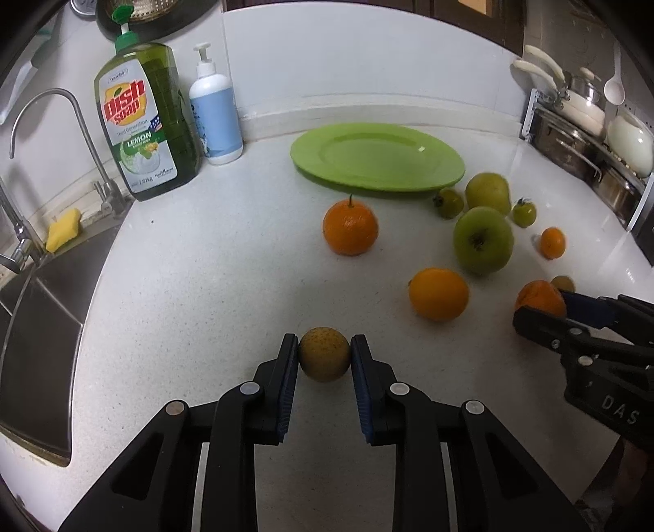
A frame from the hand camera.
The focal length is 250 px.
Q1. What's farther from the viewpoint: the spot at pixel [364, 307] or the spot at pixel [408, 143]?
A1. spot at pixel [408, 143]

Q2. Tell me how far into the scene the spot at pixel [373, 344] sits, measured from the camera. In cm, please. Digits only.
A2. 14.2

Q3. Find the distance between the spot at pixel [280, 227] and the camera. In cm, please. Digits only.
A3. 21.3

Q4. Pick the nearer of the spot at pixel [136, 141] and the spot at pixel [371, 128].
A4. spot at pixel [136, 141]

Q5. Depth reading at the spot at pixel [414, 75] (cm)? Digits only.
A5. 34.0

Q6. Measure how far the spot at pixel [414, 75] and the spot at pixel [136, 141] are from each other. In cm, please. Digits only.
A6. 47.8

